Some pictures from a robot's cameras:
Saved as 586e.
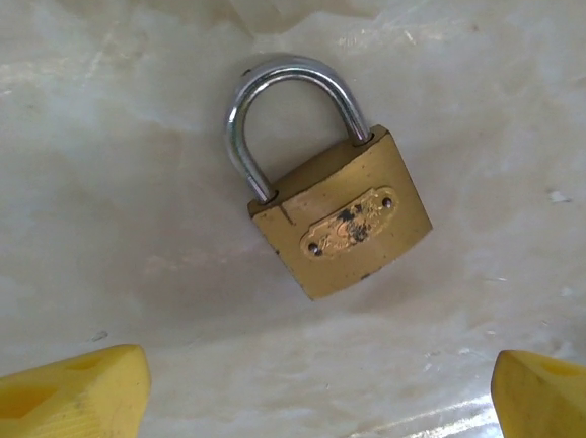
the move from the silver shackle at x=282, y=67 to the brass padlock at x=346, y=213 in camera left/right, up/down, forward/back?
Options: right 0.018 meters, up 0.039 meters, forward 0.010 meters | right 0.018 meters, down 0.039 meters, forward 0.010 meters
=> right 0.018 meters, down 0.039 meters, forward 0.010 meters
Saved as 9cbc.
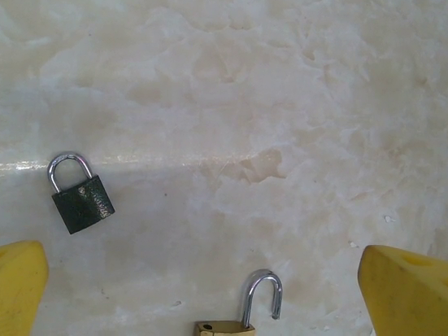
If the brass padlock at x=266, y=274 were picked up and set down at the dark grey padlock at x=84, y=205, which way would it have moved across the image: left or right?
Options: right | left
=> left
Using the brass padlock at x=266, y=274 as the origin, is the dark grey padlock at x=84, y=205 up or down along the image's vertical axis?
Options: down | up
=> up
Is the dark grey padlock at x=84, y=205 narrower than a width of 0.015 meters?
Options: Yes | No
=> No
